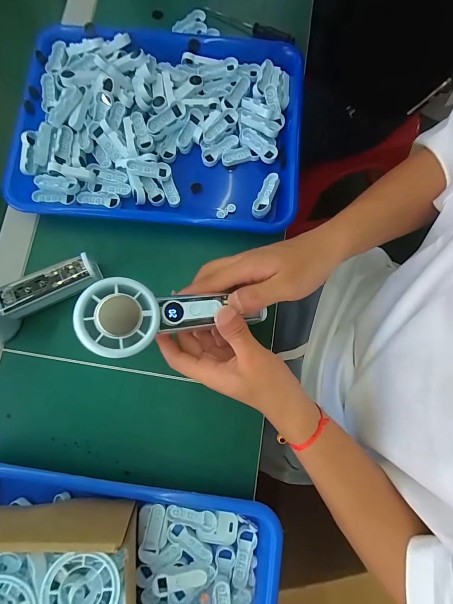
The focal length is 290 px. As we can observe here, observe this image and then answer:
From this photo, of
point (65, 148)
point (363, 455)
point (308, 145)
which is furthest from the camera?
point (308, 145)

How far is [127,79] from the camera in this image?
0.35 meters

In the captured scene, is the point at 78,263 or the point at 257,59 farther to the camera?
the point at 257,59

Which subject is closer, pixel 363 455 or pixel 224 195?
pixel 363 455

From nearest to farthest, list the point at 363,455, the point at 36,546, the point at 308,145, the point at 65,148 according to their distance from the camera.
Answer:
the point at 36,546
the point at 363,455
the point at 65,148
the point at 308,145

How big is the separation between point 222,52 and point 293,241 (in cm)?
27.7

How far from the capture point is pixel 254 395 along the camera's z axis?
0.795ft

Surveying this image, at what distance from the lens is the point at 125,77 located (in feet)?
1.14

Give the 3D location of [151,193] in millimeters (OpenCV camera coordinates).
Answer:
(-91, -131, 348)

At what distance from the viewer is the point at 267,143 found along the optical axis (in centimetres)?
34.6

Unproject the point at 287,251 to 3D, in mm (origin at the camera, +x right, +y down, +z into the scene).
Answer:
(51, -43, 249)

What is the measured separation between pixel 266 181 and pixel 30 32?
3.626 ft

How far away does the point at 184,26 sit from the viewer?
0.38 metres

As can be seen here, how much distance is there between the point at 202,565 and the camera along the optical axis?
0.947ft

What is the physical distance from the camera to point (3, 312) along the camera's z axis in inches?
11.32

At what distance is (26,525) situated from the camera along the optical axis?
240 mm

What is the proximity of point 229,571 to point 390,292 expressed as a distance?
1.025ft

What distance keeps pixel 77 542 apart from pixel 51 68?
19.38 inches

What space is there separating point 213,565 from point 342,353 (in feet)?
0.83

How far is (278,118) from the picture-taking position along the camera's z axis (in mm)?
359

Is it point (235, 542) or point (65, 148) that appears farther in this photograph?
point (65, 148)

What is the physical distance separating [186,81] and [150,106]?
0.06 meters

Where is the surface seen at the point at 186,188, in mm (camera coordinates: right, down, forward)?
(-48, -138, 351)
